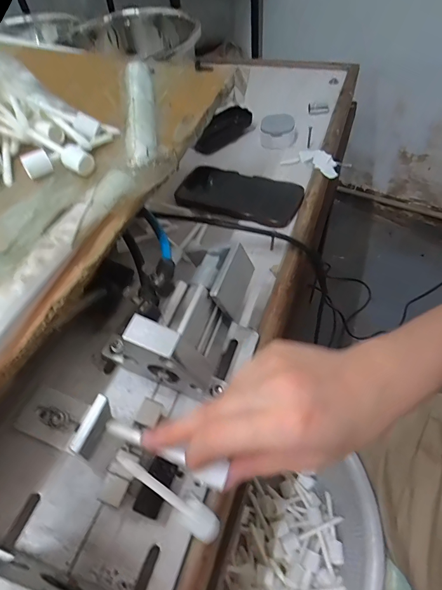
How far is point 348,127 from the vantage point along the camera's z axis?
28.84 inches

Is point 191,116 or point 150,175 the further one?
point 191,116

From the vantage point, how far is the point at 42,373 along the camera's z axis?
282mm

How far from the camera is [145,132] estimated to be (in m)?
0.315

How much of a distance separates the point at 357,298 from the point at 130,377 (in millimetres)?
1112

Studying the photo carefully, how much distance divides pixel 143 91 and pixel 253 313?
25.0cm

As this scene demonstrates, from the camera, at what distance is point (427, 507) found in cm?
36.9

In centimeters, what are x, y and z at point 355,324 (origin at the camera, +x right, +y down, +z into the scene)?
(46.4, 10.2, 123.1)

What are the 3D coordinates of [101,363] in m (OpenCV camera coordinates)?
(-0.100, 0.058, 0.302)

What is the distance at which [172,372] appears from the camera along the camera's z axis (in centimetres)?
27.0

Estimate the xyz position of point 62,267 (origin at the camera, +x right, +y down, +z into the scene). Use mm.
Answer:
(-106, -18, 239)

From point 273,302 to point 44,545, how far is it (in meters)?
0.270

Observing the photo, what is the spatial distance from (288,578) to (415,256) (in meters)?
1.228

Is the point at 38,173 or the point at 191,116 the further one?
the point at 191,116

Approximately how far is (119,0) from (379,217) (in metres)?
1.381

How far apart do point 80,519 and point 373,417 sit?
20.8 centimetres

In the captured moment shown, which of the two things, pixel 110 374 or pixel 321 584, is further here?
pixel 321 584

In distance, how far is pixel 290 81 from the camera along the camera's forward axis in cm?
74.0

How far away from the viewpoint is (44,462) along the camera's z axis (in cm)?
25.8

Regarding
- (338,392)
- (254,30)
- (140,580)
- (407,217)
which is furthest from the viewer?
(407,217)

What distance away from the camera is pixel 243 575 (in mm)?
434

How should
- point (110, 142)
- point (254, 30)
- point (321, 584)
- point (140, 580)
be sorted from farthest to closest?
point (254, 30) → point (321, 584) → point (110, 142) → point (140, 580)

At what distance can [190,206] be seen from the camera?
499mm
